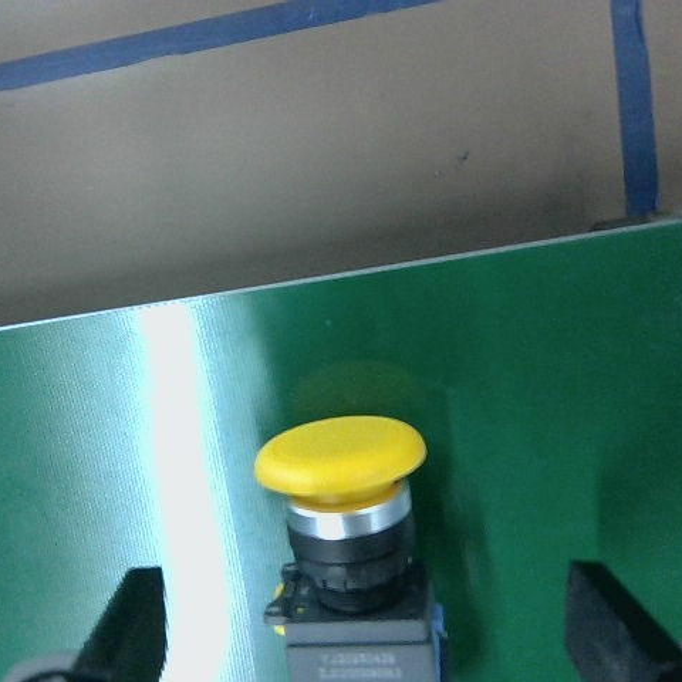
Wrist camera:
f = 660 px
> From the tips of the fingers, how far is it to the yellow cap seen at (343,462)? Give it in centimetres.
3.4
